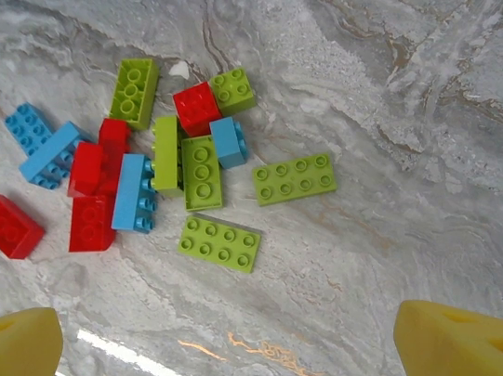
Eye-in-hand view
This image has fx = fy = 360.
<question>please estimate depth for the light blue brick at pixel (136, 195)</question>
<answer>29.4 centimetres</answer>
<question>Does the light blue brick at pixel (136, 195) appear on the left or right relative to the tool tip?</question>
<answer>left</answer>
<question>What is the separation between the fingertips and the lime brick at pixel (306, 176)?</question>
<answer>21.3 centimetres</answer>
<question>How much more must the gripper move forward for its fingers to be level with the red lego at pixel (2, 221)?</question>
<answer>21.3 centimetres</answer>
<question>Sideways adjustment for the red lego at pixel (2, 221)?</question>
<answer>left: 20.1 centimetres</answer>
